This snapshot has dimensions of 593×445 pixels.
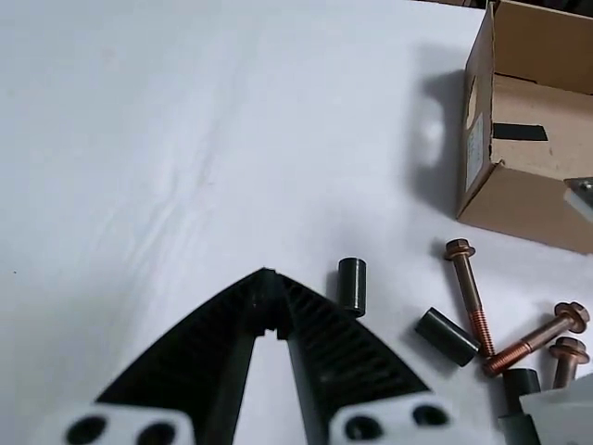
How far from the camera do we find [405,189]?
0.328m

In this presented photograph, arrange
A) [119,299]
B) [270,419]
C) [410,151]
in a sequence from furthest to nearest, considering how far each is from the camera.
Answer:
1. [410,151]
2. [119,299]
3. [270,419]

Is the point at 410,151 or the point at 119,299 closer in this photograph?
the point at 119,299

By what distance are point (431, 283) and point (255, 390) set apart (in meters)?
0.134

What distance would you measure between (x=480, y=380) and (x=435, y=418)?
0.642 feet

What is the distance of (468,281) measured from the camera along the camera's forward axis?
0.890 feet

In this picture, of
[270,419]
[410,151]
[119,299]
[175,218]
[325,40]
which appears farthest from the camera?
[325,40]

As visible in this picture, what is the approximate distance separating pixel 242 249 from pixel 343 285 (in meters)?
0.074

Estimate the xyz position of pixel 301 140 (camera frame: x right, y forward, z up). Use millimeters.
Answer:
(3, 352, 68)

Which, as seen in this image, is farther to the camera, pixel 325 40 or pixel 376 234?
pixel 325 40

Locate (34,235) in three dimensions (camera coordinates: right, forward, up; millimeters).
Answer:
(-179, 285, -9)

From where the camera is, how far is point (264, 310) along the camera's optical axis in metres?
0.121

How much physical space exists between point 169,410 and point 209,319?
32mm

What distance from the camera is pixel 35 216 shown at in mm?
293

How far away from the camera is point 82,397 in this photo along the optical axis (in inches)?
9.05

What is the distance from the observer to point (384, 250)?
29.4 centimetres

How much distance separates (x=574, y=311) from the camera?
0.838 ft

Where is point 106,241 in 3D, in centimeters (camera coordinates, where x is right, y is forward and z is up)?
(-13.0, 28.6, -1.3)

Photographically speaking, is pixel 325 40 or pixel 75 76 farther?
pixel 325 40

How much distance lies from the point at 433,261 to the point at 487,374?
78 mm

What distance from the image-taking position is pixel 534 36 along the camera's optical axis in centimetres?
37.0

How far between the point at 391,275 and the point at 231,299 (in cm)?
18.5

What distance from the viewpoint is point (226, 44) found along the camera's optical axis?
41.9 cm
